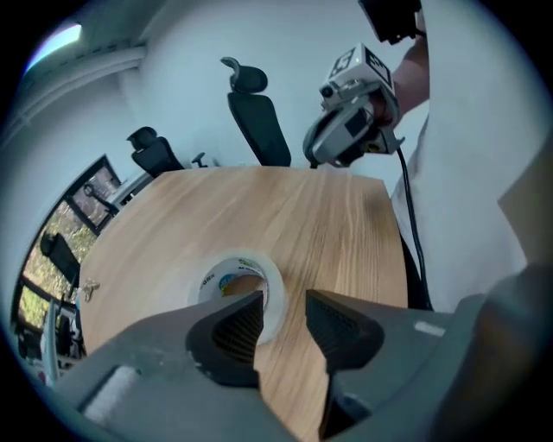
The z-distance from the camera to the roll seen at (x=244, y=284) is 0.160 m.
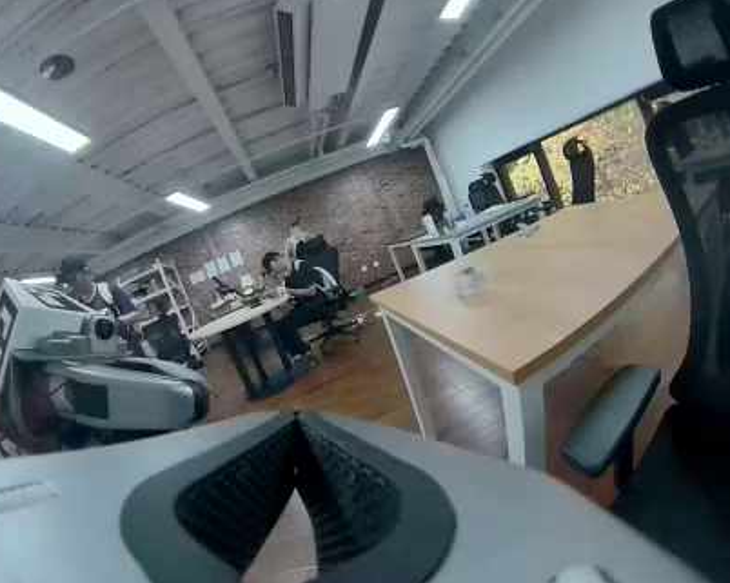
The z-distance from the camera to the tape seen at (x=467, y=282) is 0.709 m.
